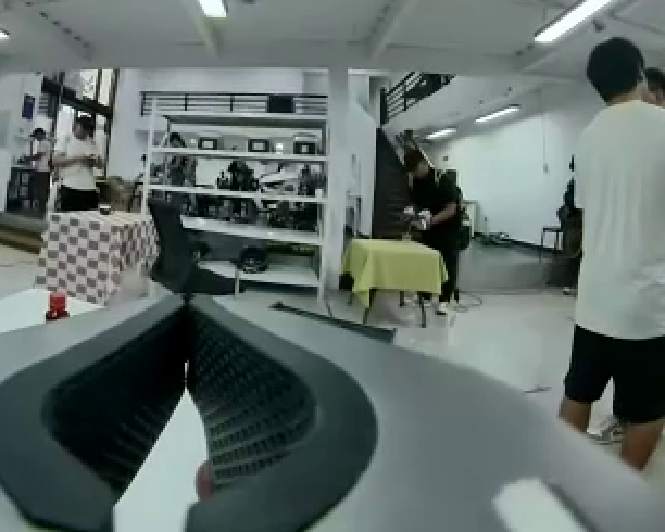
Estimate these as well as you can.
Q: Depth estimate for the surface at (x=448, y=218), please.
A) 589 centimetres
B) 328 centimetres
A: B) 328 centimetres
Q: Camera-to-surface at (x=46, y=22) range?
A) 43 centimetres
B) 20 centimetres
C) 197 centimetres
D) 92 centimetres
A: C) 197 centimetres
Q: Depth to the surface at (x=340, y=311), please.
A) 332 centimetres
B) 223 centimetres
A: A) 332 centimetres
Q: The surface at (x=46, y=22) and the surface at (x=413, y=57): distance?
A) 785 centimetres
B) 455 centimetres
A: B) 455 centimetres
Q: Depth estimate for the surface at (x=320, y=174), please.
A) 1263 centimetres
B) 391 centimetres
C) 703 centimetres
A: B) 391 centimetres
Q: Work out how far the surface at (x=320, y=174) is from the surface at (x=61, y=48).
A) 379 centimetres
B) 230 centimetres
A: A) 379 centimetres
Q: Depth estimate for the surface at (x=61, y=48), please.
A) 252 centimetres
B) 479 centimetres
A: A) 252 centimetres
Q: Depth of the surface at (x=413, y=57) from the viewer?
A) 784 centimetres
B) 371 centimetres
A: B) 371 centimetres
